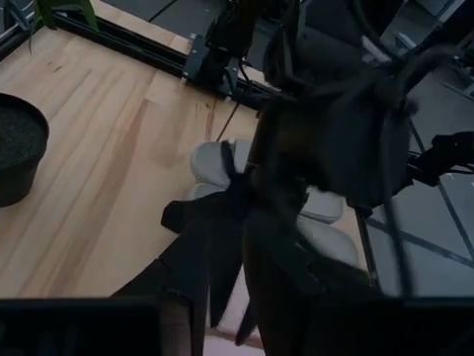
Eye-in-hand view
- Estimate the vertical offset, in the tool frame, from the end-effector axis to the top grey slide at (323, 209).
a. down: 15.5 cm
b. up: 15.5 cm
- a
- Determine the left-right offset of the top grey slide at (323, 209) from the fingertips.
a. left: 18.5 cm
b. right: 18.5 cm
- b
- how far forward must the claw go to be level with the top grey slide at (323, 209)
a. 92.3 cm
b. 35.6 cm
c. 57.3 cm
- b
